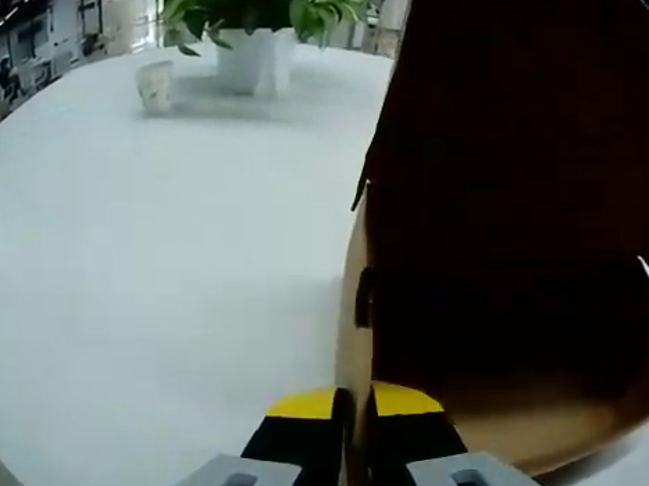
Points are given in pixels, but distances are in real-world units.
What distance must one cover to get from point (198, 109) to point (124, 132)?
5.13 inches

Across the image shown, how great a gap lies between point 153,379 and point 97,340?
0.061 metres

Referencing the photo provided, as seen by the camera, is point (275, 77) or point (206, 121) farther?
point (275, 77)

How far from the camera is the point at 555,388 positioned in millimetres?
159

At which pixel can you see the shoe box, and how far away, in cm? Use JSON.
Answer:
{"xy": [500, 415], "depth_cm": 15.1}

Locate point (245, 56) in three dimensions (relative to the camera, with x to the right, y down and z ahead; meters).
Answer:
(-0.137, -0.312, 0.409)

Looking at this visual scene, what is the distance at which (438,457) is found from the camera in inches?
2.19

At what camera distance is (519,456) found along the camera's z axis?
126 mm

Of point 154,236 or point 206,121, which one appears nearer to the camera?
point 154,236

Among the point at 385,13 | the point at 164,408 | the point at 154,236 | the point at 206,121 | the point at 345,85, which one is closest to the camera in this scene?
the point at 164,408

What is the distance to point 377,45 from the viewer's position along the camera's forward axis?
7.256 ft

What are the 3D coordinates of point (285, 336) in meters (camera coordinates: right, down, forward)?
(-0.027, 0.063, 0.191)

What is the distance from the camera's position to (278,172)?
0.314 m

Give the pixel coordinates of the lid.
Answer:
(528, 172)

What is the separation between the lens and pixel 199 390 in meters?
0.158

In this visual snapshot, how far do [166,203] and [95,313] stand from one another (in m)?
0.131

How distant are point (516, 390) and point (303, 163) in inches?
12.13

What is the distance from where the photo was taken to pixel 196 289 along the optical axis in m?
0.208

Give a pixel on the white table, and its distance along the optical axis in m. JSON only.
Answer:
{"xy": [125, 256], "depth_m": 0.219}

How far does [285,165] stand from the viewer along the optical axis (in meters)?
0.324
